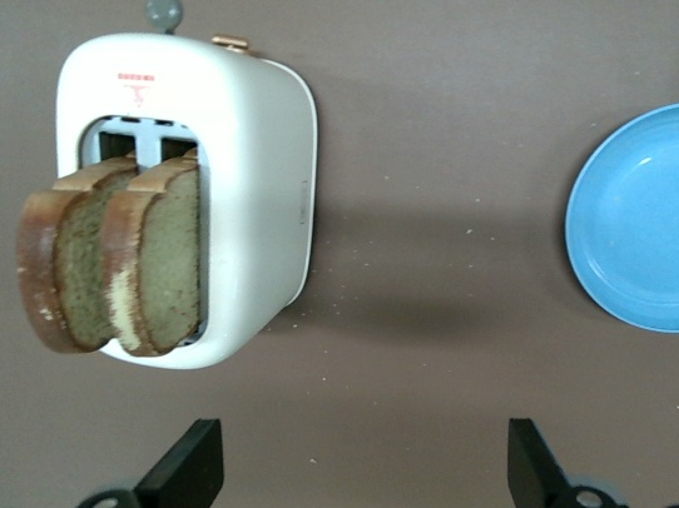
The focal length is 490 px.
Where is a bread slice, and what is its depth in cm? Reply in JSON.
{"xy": [60, 278], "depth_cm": 25.2}
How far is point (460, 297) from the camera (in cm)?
46.9
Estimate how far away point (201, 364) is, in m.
0.333
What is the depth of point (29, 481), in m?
0.577
